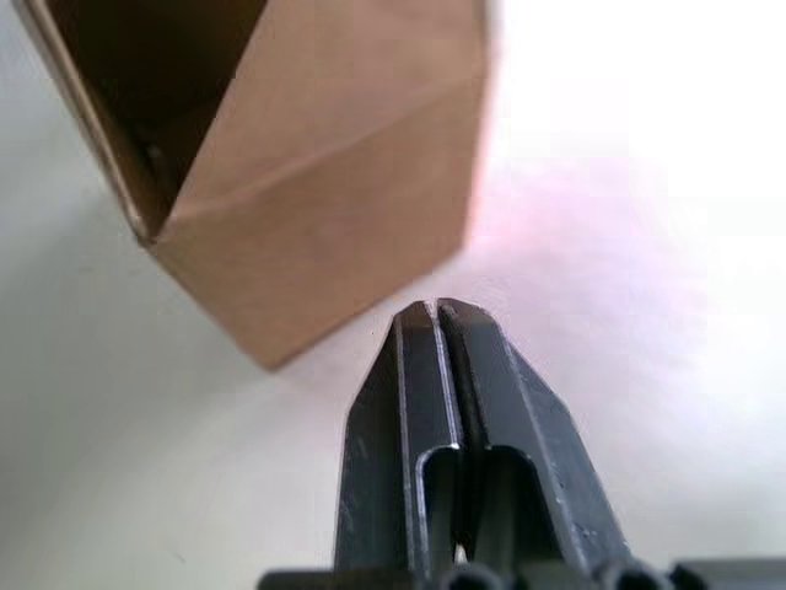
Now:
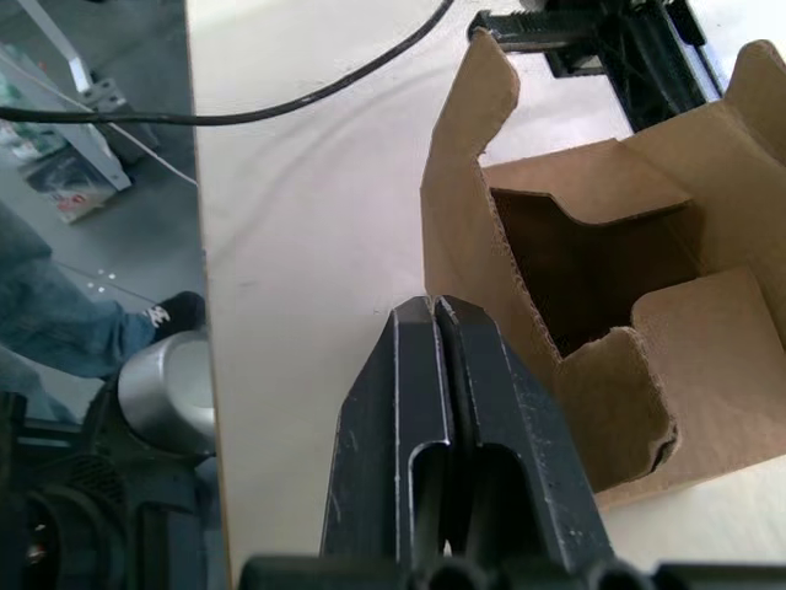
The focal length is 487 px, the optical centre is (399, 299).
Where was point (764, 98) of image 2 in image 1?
out of view
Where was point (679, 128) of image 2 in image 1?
out of view
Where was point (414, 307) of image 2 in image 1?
on the gripper
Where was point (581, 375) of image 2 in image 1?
on the gripper
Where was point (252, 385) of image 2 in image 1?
out of view
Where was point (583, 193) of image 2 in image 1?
out of view
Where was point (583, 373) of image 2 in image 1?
on the gripper
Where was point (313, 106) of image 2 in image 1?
out of view
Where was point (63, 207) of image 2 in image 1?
out of view
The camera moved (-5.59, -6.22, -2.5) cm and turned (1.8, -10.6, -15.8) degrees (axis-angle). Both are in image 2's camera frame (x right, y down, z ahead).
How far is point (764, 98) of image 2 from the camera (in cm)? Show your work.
In image 1: out of view, so can't triangulate
Estimated depth ≈ 10.3 cm
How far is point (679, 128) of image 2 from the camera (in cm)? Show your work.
In image 1: out of view, so can't triangulate
Estimated depth ≈ 12.2 cm
